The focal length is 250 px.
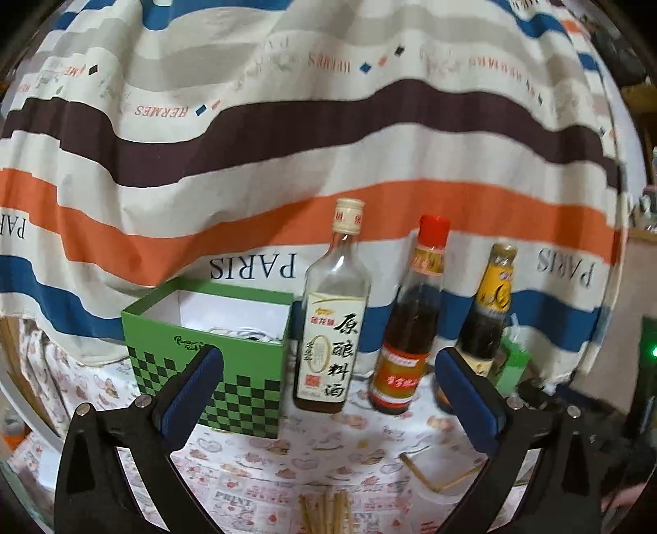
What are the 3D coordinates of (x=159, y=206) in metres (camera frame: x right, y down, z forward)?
(-0.184, -0.075, 0.226)

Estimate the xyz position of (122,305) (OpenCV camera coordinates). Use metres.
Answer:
(-0.278, 0.043, 0.259)

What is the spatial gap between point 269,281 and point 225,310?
7.3 centimetres

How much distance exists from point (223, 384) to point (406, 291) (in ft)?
0.72

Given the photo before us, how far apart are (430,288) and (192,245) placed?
273mm

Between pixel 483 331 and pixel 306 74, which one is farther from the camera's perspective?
pixel 483 331

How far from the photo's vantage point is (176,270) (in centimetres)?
27.6

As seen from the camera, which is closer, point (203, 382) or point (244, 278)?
point (203, 382)

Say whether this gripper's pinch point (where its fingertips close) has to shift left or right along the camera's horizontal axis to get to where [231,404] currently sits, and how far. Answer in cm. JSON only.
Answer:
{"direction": "left", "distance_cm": 9.6}

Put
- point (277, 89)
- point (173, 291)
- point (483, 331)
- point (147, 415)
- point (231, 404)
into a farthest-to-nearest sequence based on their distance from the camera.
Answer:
point (173, 291) → point (483, 331) → point (231, 404) → point (277, 89) → point (147, 415)

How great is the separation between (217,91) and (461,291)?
1.310ft

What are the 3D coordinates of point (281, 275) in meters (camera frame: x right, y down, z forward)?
(-0.061, 0.001, 0.333)

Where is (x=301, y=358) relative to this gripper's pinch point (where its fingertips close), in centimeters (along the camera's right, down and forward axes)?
(-2.9, 6.0, 14.1)

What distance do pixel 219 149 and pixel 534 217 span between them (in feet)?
1.35

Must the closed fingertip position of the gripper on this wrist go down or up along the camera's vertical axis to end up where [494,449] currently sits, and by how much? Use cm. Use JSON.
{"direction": "down", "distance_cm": 1.8}

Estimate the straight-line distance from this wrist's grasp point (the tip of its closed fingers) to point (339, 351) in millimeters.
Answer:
144

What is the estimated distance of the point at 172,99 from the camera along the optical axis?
233 millimetres

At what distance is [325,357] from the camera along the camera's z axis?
266 mm

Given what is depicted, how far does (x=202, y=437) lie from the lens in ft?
0.83

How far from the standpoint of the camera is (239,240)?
299 mm

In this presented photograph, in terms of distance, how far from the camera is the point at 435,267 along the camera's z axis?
257mm

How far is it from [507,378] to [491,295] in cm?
14.7

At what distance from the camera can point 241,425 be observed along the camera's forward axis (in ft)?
0.74

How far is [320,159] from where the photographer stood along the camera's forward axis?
28.6 centimetres

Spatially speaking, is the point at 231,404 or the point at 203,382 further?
the point at 231,404

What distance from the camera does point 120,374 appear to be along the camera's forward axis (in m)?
0.25

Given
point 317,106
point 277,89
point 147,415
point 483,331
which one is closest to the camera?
point 147,415
